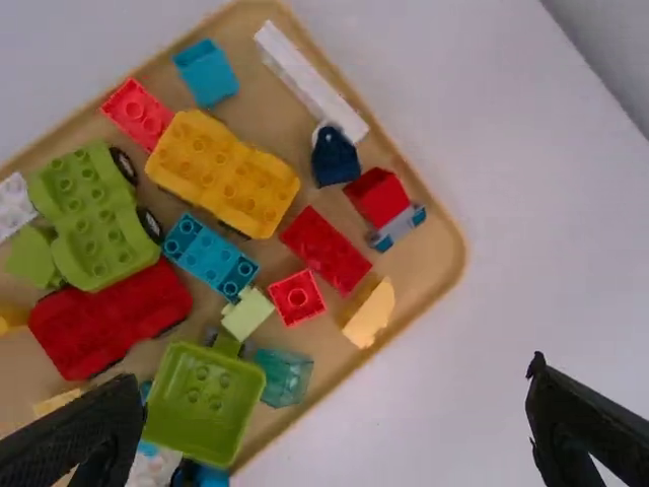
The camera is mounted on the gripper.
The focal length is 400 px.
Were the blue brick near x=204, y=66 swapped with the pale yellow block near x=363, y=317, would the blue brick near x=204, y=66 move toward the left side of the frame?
no

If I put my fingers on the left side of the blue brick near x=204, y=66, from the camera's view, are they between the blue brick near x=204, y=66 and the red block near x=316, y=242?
no

